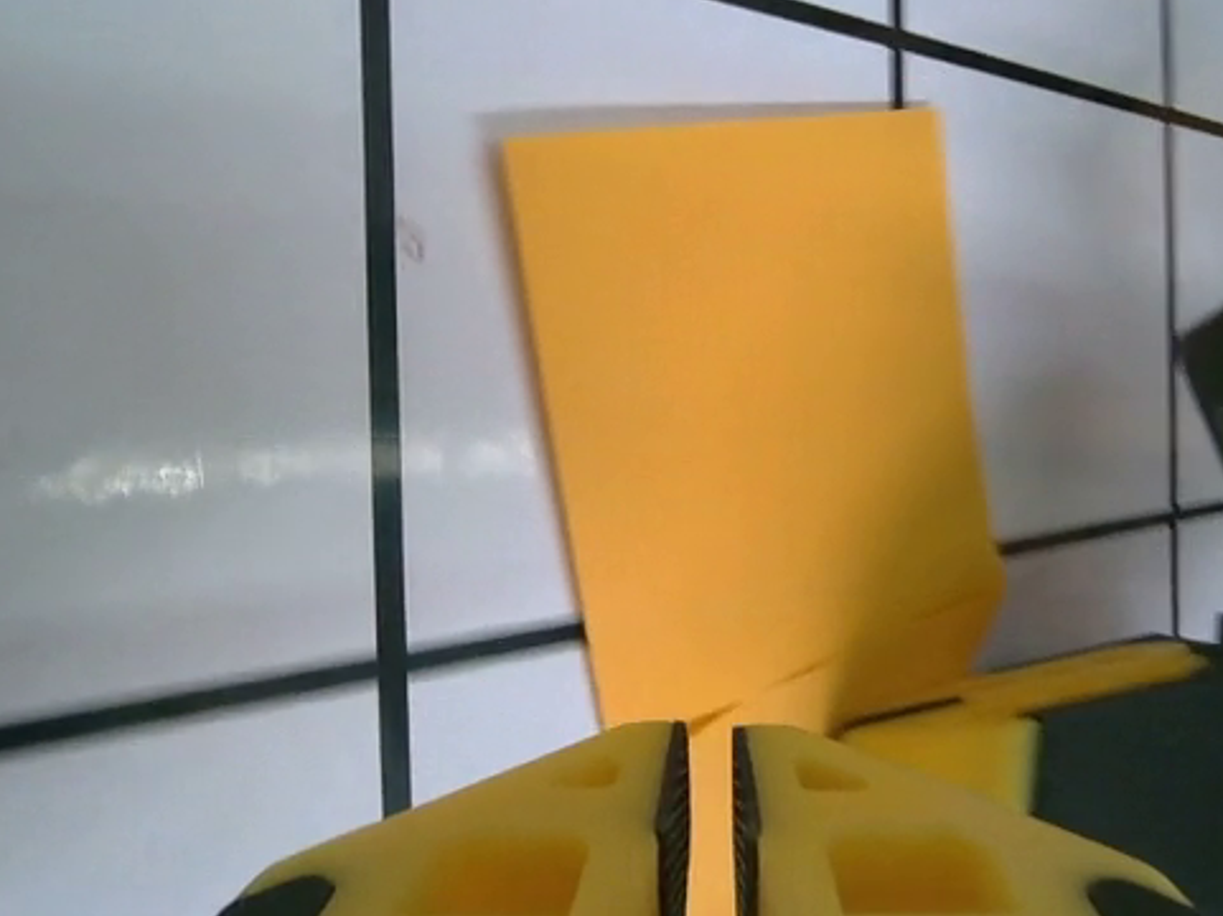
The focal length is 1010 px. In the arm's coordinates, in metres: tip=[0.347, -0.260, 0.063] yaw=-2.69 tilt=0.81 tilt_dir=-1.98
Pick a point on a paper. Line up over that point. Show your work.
Paper: pixel (753, 398)
Where the gripper would land: (458, 662)
Offset right in the picture ≈ 0.052 m
Offset up in the picture ≈ 0.037 m
Picture right, in the arm's axes = (cos(yaw), sin(yaw)) = (cos(-2.69), sin(-2.69)) = (-0.900, -0.436)
Picture up, in the arm's axes = (-sin(yaw), cos(yaw)) = (0.436, -0.900)
Move = offset right · picture right + offset up · picture up = 0.052 · (-0.900, -0.436) + 0.037 · (0.436, -0.900) = (-0.031, -0.056) m
Target = tip + move = (0.347, -0.260) + (-0.031, -0.056) = (0.316, -0.316) m
Distance to move = √((-0.031)² + (-0.056)²) = 0.064 m
Lined up before the move (within 0.02 m)? 0.064 ≥ 0.02, so no
